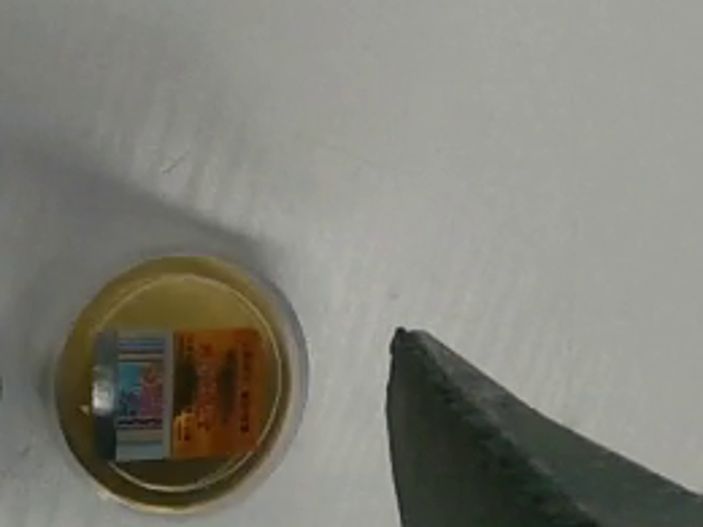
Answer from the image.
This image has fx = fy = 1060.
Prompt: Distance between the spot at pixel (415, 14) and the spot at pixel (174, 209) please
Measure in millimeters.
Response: ~51 millimeters

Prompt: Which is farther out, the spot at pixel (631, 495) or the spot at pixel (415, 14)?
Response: the spot at pixel (415, 14)

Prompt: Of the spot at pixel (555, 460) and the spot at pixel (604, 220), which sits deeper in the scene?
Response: the spot at pixel (604, 220)

